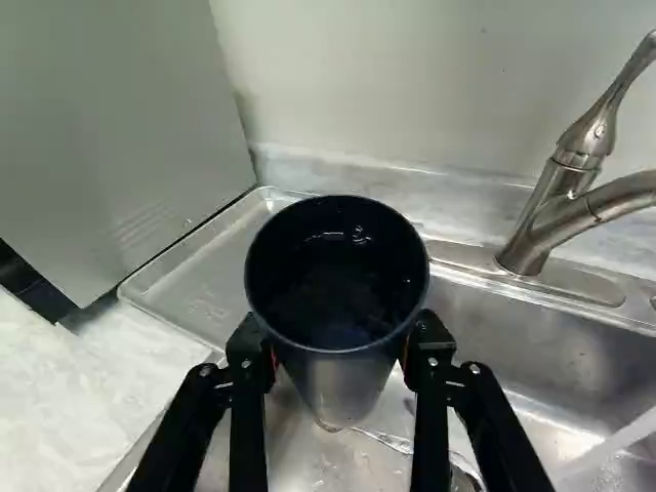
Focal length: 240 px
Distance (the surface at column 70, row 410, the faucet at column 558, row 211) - 20.9 inches
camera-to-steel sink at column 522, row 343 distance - 14.1 inches
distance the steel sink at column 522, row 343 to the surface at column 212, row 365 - 16.4 inches
